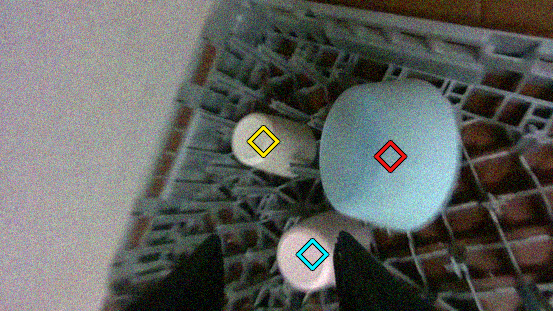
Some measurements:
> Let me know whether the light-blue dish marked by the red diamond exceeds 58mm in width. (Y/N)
Y
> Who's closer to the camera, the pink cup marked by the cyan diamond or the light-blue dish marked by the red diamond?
The light-blue dish
